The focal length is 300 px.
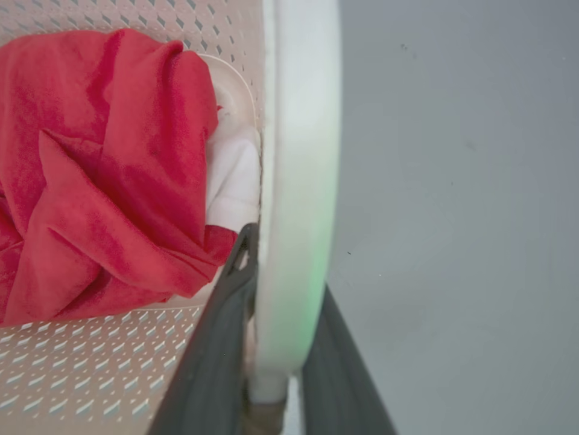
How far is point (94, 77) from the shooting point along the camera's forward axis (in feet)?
0.60

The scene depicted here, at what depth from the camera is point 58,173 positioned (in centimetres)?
16.0

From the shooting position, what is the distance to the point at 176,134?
189 mm

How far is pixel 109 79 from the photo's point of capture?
0.19 meters

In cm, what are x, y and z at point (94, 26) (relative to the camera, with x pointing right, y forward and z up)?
(-13.7, 19.5, 13.4)

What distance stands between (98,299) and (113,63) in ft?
0.52

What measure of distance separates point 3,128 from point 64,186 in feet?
0.22

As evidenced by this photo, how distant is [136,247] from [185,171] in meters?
0.06

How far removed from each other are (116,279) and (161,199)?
0.06 metres

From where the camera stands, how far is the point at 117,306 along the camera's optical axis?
0.19 m

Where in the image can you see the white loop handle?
(298, 151)

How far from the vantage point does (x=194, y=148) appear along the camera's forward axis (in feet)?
0.62

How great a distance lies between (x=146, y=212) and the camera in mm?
181

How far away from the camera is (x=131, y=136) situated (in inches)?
6.81

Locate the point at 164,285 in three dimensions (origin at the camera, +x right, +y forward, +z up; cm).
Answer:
(-7.4, 17.2, -4.0)
